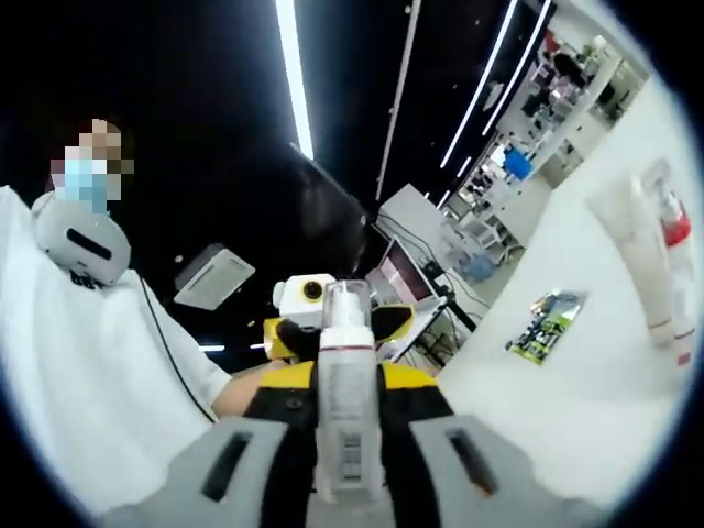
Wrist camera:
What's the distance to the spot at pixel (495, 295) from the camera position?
2.438 metres.
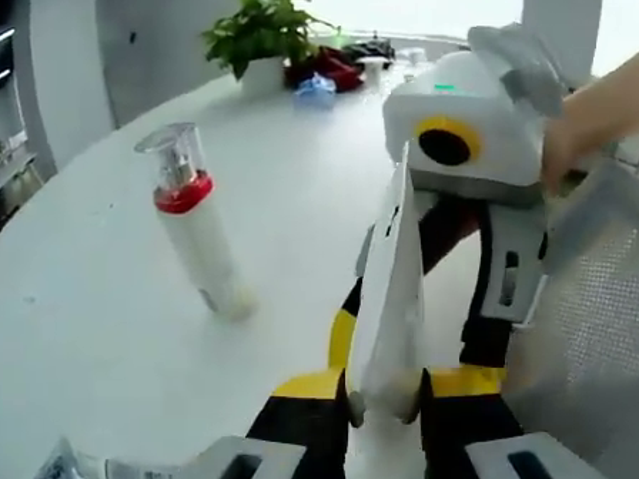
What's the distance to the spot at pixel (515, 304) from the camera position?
0.115 metres.
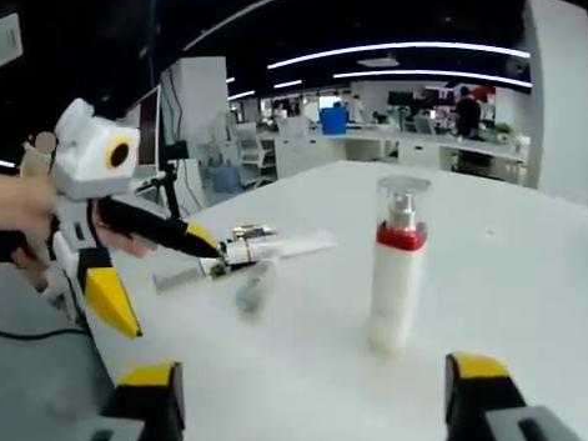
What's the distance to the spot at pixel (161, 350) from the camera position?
0.253 metres.
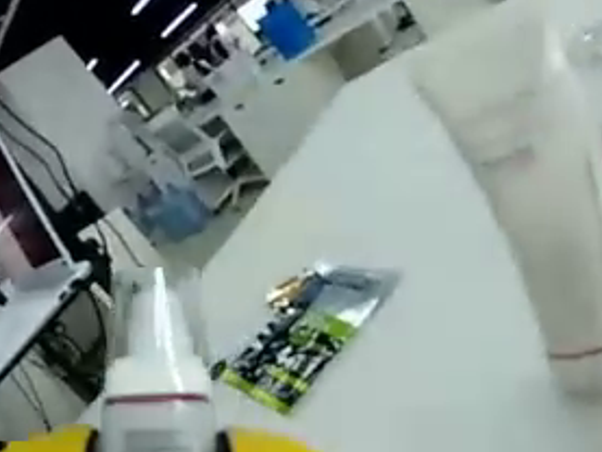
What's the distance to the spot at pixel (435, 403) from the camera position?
0.265 metres.
